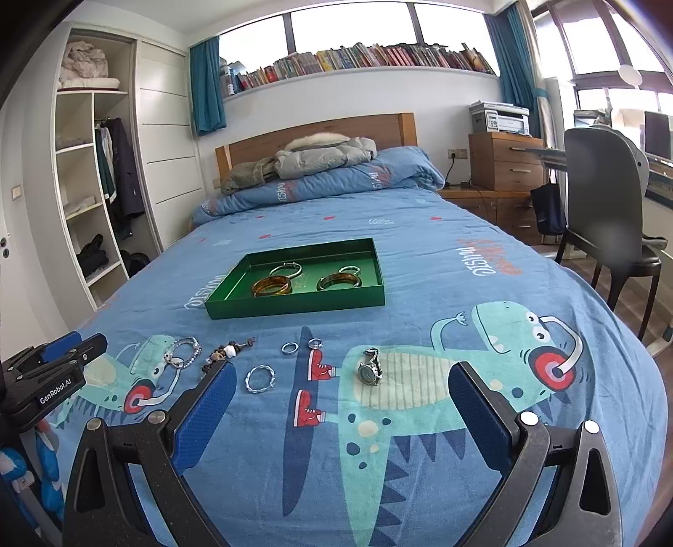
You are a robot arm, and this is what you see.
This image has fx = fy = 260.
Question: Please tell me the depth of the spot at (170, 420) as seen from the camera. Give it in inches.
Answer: approximately 2.4 in

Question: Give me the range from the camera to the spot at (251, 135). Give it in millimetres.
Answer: approximately 1732 mm

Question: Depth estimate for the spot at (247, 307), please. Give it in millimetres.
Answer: approximately 399 mm

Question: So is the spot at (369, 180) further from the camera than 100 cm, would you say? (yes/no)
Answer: yes

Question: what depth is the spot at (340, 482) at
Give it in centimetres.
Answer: approximately 17.8 cm

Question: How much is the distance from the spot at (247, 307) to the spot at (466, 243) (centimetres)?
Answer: approximately 49.9 cm

